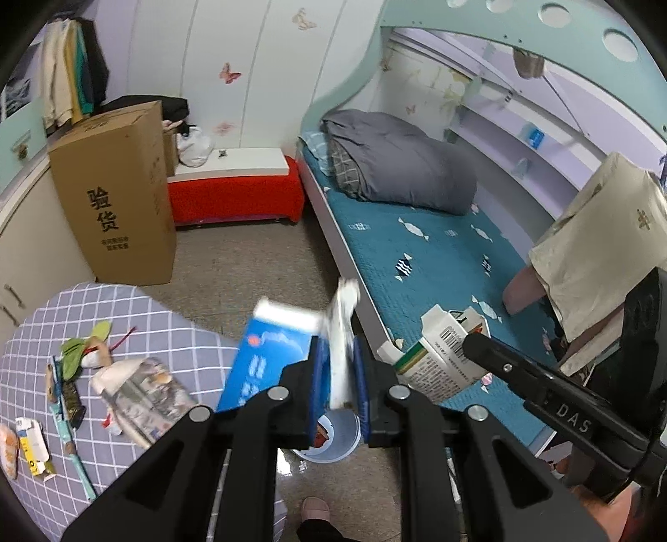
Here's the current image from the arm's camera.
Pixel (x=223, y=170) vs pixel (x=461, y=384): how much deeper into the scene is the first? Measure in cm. 102.5
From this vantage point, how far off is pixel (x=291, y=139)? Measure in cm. 147.1
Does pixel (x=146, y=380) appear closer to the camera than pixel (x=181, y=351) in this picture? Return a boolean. true
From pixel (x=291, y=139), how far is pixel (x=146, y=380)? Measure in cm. 160.5
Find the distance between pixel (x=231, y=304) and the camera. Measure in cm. 115.5
